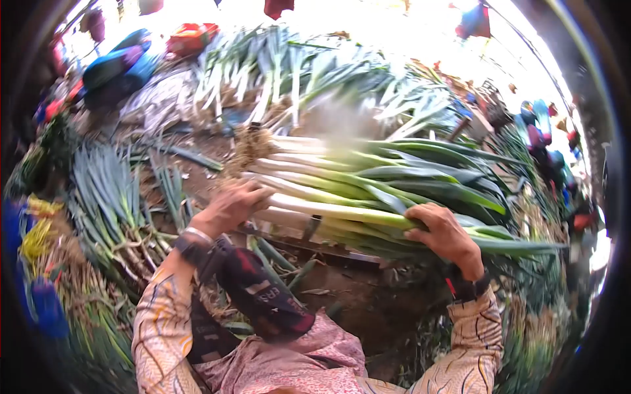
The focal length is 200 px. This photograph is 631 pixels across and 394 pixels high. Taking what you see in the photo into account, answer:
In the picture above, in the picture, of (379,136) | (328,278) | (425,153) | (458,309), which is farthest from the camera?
(379,136)

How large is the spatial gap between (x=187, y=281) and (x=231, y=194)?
16.7cm

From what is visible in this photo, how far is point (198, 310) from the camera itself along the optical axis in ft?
1.276

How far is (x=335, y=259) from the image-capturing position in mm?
791

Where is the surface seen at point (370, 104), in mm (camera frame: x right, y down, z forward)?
(341, -509, 1065)

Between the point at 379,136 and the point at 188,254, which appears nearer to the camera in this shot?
the point at 188,254

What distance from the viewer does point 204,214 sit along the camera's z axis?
0.302 m

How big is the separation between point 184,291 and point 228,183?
0.214 metres

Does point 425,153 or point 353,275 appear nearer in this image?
point 425,153

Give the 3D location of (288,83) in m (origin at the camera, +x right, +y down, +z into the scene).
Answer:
(-0.136, -0.639, 1.060)

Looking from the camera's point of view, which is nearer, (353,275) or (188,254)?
(188,254)

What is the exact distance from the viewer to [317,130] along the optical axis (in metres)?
0.997

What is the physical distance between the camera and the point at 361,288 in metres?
0.770

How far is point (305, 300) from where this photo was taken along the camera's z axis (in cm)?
71.2

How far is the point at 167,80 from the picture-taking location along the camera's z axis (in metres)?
1.107

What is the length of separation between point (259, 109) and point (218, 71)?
1.772 feet

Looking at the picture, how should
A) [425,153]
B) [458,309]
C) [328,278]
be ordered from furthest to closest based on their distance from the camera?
[328,278] > [425,153] > [458,309]

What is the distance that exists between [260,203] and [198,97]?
3.455ft

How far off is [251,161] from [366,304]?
0.720 meters

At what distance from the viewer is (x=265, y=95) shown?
1.028 m

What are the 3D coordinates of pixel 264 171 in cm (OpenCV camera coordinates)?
(-13.3, -6.0, 56.4)

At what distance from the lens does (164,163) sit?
822 millimetres

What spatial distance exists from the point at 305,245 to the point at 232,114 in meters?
0.823
